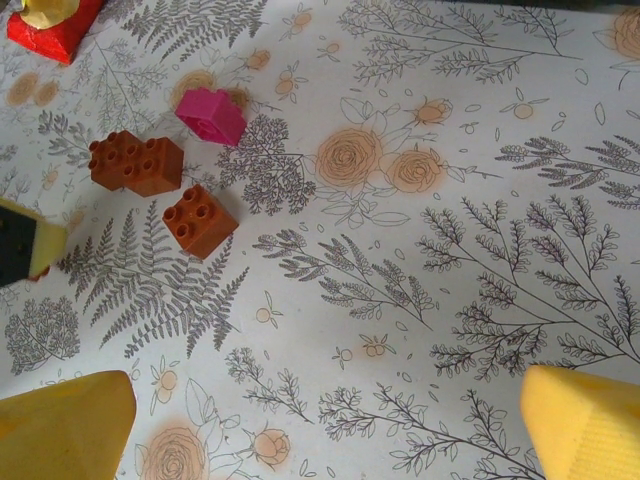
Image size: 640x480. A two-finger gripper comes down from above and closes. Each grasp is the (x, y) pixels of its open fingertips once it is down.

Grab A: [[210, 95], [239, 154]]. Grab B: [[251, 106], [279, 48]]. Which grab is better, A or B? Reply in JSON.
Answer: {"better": "A", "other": "finger_hits_object"}

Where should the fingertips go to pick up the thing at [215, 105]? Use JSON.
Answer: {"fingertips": [[206, 152], [234, 95]]}

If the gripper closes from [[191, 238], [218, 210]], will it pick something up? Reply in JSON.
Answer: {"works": false, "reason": "too_narrow"}

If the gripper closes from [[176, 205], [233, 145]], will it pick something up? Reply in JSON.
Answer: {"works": false, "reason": "misses"}

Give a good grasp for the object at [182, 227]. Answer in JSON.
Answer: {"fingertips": [[173, 254], [236, 194]]}

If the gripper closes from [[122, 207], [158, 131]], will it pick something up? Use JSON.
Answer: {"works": true}

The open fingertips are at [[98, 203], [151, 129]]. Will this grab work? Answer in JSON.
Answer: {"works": true}

